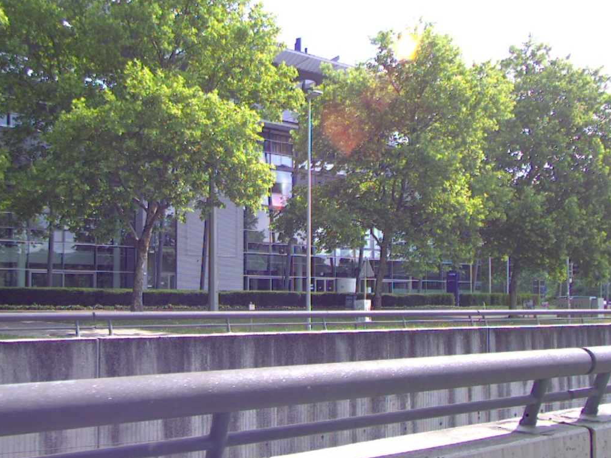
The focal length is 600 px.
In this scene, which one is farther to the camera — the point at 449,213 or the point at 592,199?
the point at 592,199

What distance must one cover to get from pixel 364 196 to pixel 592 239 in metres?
14.9

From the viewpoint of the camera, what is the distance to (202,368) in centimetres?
1058

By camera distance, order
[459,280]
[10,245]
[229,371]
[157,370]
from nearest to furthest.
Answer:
[157,370] → [229,371] → [10,245] → [459,280]

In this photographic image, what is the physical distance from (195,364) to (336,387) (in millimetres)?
3450

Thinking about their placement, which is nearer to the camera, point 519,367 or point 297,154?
point 519,367

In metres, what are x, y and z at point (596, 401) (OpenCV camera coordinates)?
(8.46, 4.95, 18.97)

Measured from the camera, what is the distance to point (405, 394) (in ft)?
45.4

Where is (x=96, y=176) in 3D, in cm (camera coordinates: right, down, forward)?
(-741, -184, 2039)

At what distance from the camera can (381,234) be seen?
3603 cm

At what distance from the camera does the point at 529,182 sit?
142 feet

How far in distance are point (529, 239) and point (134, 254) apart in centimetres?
2797

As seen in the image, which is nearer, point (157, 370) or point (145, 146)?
point (157, 370)

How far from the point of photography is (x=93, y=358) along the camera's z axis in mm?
9272

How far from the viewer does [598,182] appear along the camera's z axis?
39.6m

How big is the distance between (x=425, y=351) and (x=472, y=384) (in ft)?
6.05

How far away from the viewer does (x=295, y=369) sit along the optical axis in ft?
39.2

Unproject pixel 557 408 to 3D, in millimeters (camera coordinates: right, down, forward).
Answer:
(6915, 4849, 17703)

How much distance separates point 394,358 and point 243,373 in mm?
4159

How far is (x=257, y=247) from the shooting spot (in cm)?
5418

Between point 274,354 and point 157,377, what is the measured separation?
257 cm

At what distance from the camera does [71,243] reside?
43.0 meters

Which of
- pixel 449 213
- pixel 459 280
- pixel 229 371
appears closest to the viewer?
pixel 229 371
